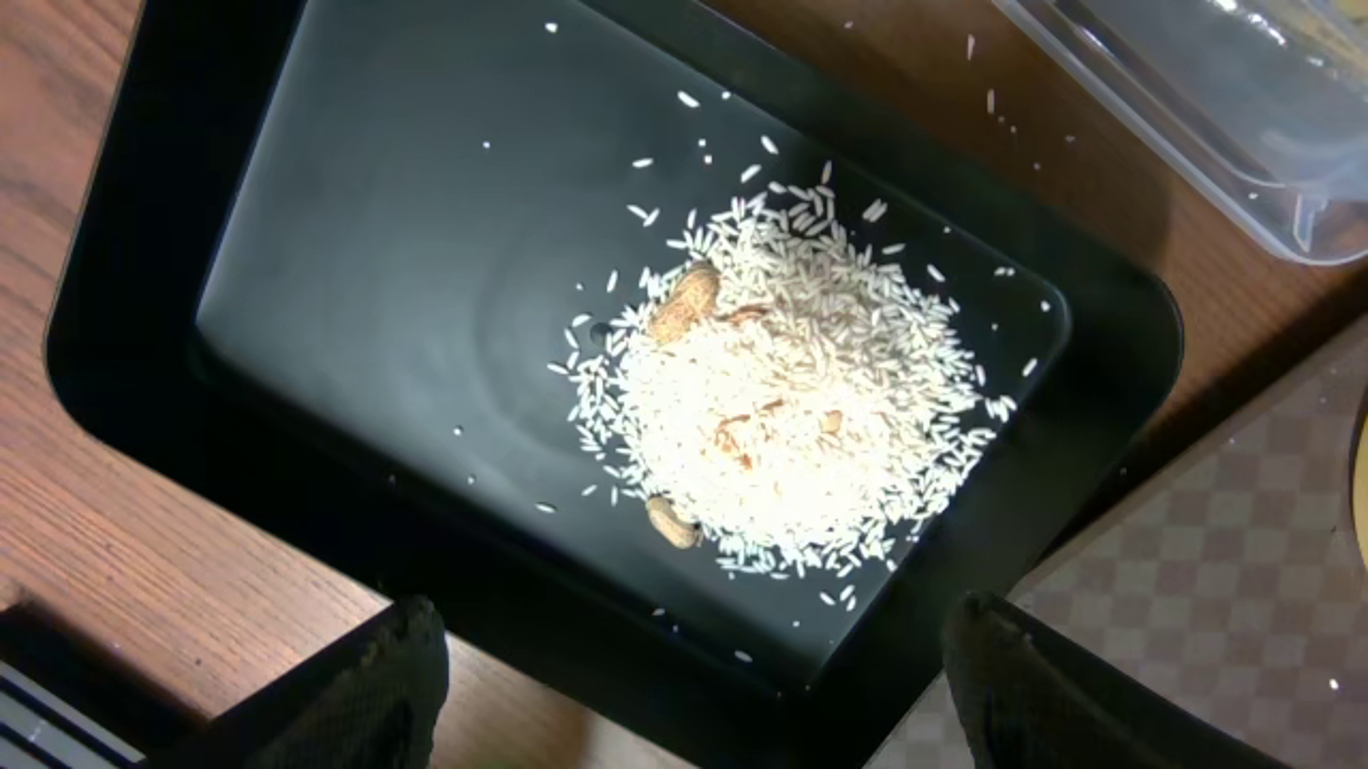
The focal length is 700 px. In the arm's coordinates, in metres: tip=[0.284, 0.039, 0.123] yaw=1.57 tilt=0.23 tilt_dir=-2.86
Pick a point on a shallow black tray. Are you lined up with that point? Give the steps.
Shallow black tray: pixel (325, 483)
Spot straight below the gripper: (713, 402)
Gap right in the picture ≈ -0.129 m
Gap up in the picture ≈ -0.031 m
Picture right, in the arm's axes = (cos(yaw), sin(yaw)) = (cos(1.57), sin(1.57)) = (0.001, 1.000)
Picture up, in the arm's axes = (-sin(yaw), cos(yaw)) = (-1.000, 0.001)
Move = gap right · picture right + gap up · picture up = -0.129 · (0.001, 1.000) + (-0.031) · (-1.000, 0.001) = (0.031, -0.129) m
New position = tip + move = (0.284, 0.039) + (0.031, -0.129) = (0.315, -0.090) m
Distance to move = √(0.031² + (-0.129)²) = 0.133 m
Lined up (within 0.02 m)? 0.133 ≥ 0.02, so no
